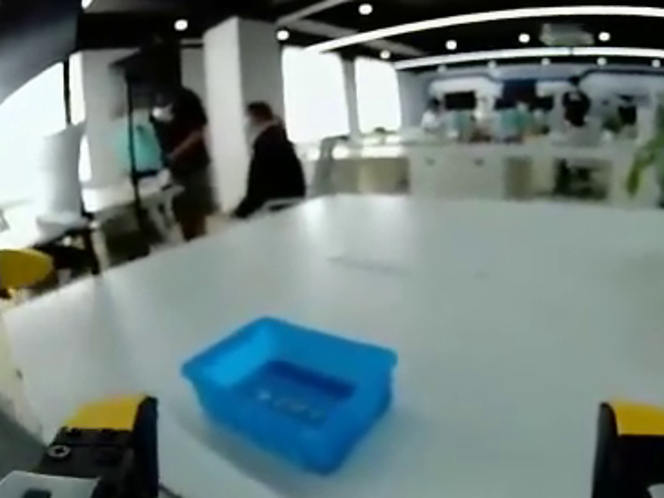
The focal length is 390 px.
[request] what is distance of the spot at column 355, row 337 to the camera
[reply] 0.46 m
[request] What's the camera's distance to the spot at column 515, row 40?
[reply] 4.15 m
[request] Along the viewing direction, how far away is the spot at column 410, row 122?
[reply] 4.79 m
[request] In terms of depth, which comes first from the camera: the spot at column 99, row 104 or the spot at column 153, row 388?
[reply] the spot at column 153, row 388
